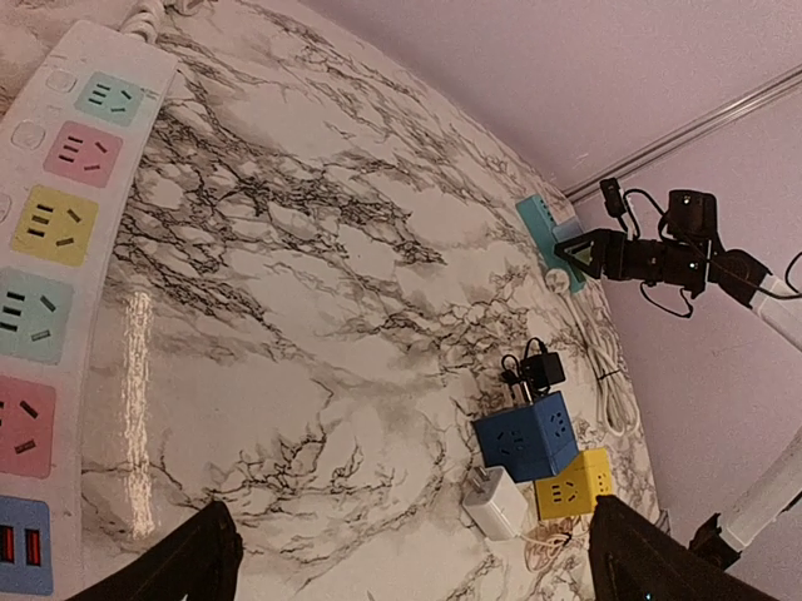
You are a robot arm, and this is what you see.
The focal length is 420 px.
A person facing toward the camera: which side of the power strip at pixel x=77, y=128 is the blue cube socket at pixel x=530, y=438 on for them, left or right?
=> left
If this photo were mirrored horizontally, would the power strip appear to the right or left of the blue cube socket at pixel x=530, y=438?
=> right
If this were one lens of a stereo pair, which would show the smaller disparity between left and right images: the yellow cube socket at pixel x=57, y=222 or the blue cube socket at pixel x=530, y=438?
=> the blue cube socket
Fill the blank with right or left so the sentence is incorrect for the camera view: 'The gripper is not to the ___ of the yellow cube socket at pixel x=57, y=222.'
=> right
